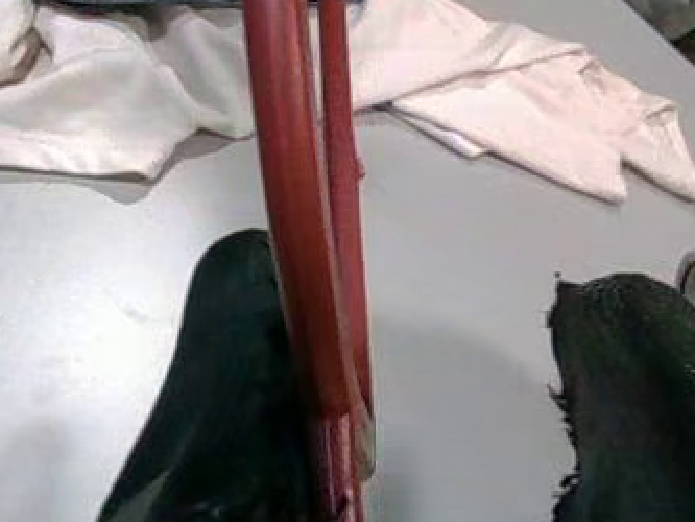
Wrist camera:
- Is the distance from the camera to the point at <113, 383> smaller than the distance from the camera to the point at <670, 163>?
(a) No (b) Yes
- b
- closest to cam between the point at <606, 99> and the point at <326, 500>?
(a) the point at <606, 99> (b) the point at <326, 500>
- b
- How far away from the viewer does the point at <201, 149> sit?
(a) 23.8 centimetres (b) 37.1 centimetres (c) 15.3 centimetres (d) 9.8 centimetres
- b
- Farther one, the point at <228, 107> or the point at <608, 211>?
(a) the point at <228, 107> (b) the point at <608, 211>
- b
